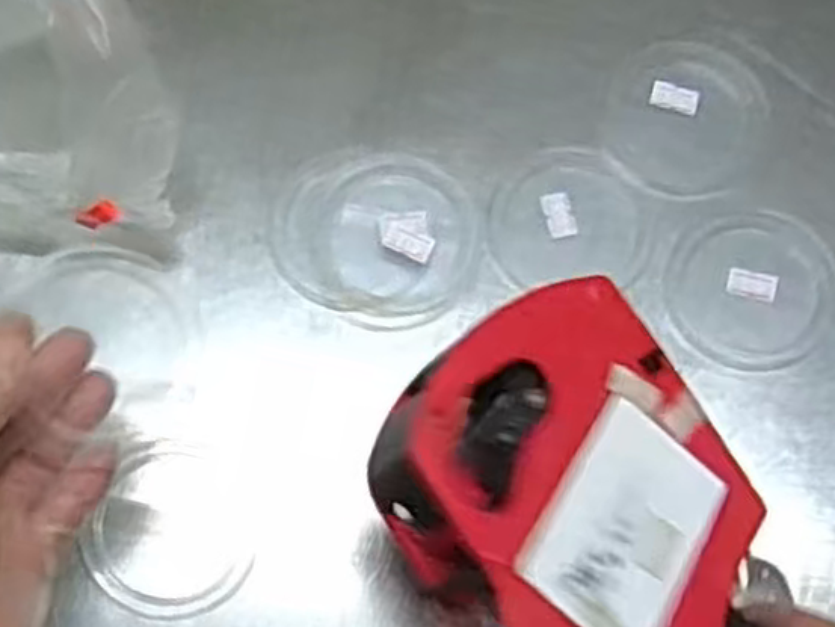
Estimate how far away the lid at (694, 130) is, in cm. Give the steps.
Edges: (604, 119), (766, 119)
Physical size ≈ 7.2 cm
Size in the image = 766 − 604 = 162 px
Focal length ≈ 1100 px
Depth = focal length × physical size / size in the image = 1100 × 7.2 / 162 = 48.9 cm
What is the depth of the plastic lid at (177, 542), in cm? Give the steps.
Edges: (79, 543), (255, 543)
Physical size ≈ 7.3 cm
Size in the image = 255 − 79 = 176 px
Depth = focal length × physical size / size in the image = 1100 × 7.3 / 176 = 45.6 cm
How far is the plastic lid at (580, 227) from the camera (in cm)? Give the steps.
Edges: (488, 218), (652, 218)
Physical size ≈ 7.2 cm
Size in the image = 652 − 488 = 164 px
Depth = focal length × physical size / size in the image = 1100 × 7.2 / 164 = 48.3 cm
